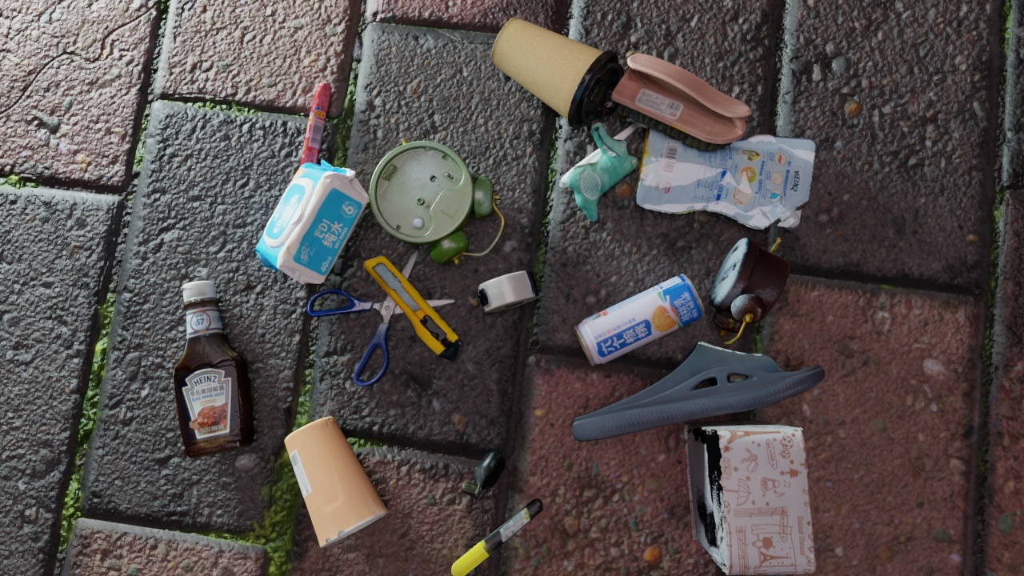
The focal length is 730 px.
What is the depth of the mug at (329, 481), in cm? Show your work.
Edge pixels: (302, 426), (354, 533)
Real size: about 12.9 cm
Size in the image = sqrt((354 - 302)^2 + (533 - 426)^2) = 119 px
Distance from the camera = focal length * real size / size in the image = 730 * 12.9 / 119 = 79.1 cm
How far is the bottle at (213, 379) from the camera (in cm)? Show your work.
Edge pixels: (198, 280), (220, 452)
Real size: about 19.7 cm
Size in the image = sqrt((220 - 198)^2 + (452 - 280)^2) = 173 px
Distance from the camera = focal length * real size / size in the image = 730 * 19.7 / 173 = 83.1 cm
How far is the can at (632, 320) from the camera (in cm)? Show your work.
Edge pixels: (581, 346), (698, 293)
Real size: about 14.1 cm
Size in the image = sqrt((698 - 581)^2 + (346 - 293)^2) = 128 px
Distance from the camera = focal length * real size / size in the image = 730 * 14.1 / 128 = 80.4 cm
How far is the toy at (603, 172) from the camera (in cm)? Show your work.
Edge pixels: (634, 127), (584, 213)
Real size: about 11.4 cm
Size in the image = sqrt((634 - 584)^2 + (213 - 127)^2) = 99 px
Distance from the camera = focal length * real size / size in the image = 730 * 11.4 / 99 = 84.1 cm
